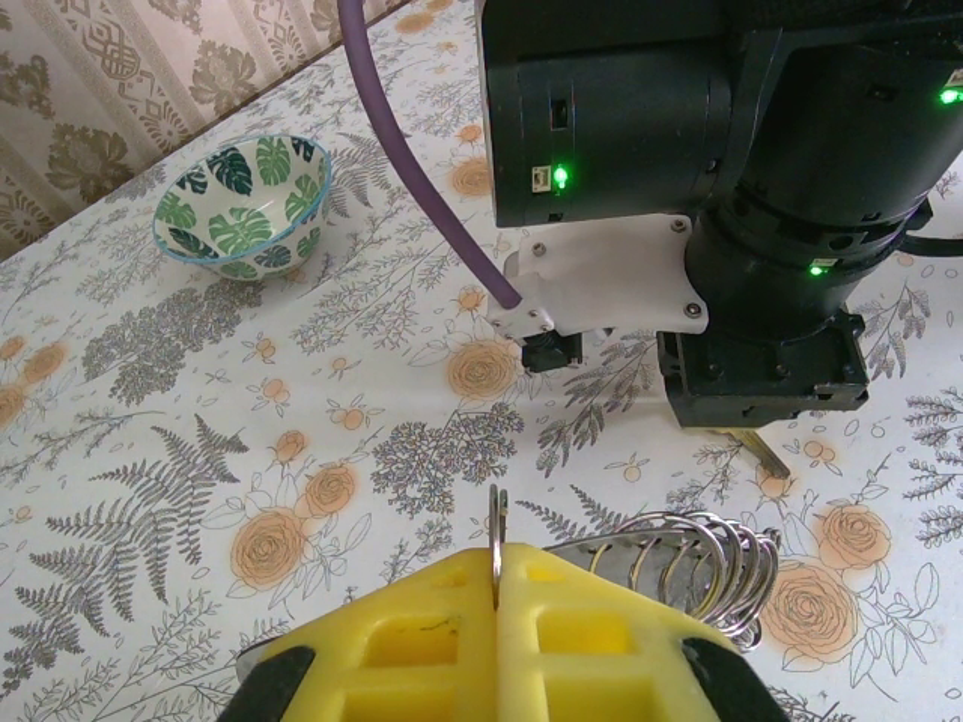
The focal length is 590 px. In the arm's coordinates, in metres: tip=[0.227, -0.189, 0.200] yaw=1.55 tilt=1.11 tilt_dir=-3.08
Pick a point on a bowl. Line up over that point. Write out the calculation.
Bowl: pixel (238, 217)
Where the gripper would land: (570, 715)
Error right in the picture ≈ -0.212 m
Error up in the picture ≈ 0.318 m
Picture right, in the arm's axes = (cos(yaw), sin(yaw)) = (cos(1.55), sin(1.55)) = (0.021, 1.000)
Picture up, in the arm's axes = (-sin(yaw), cos(yaw)) = (-1.000, 0.021)
Move = error right × picture right + error up × picture up = -0.212 × (0.021, 1.000) + 0.318 × (-1.000, 0.021) = (-0.322, -0.205) m
New position = tip + move = (0.227, -0.189) + (-0.322, -0.205) = (-0.095, -0.394) m
Distance to move = √((-0.322)² + (-0.205)²) = 0.382 m
Already lined up (within 0.02 m)? 0.382 ≥ 0.02, so no
